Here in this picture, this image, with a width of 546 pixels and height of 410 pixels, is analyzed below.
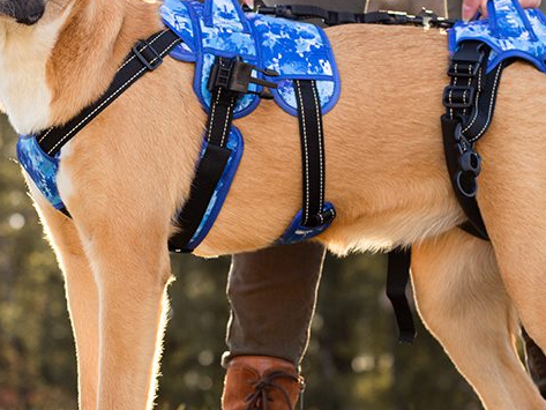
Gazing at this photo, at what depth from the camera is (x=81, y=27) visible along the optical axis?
146 inches

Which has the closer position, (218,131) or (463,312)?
(218,131)

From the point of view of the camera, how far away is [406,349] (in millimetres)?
19766

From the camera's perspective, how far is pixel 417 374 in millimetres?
19851

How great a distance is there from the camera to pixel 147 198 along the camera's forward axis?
3544mm

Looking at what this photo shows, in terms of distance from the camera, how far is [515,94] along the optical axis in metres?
3.86

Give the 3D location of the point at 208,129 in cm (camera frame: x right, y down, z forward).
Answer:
(-20, -23, 367)

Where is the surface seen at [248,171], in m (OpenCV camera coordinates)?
(-0.08, -0.11, 3.75)

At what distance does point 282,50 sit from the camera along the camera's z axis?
3.82 metres

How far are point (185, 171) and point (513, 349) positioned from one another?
1557 millimetres

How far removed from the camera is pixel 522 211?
148 inches

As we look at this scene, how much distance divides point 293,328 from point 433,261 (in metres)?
0.58

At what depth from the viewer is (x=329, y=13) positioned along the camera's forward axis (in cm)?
407

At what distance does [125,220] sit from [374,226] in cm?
94

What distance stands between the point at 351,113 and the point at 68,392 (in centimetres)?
1943

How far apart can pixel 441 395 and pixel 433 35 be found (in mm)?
16225

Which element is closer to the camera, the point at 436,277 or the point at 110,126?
the point at 110,126

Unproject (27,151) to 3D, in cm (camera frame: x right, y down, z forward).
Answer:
(-78, -17, 368)

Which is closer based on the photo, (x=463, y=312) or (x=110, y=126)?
(x=110, y=126)

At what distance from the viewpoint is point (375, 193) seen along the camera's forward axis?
12.8ft

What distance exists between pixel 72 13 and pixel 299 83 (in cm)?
76
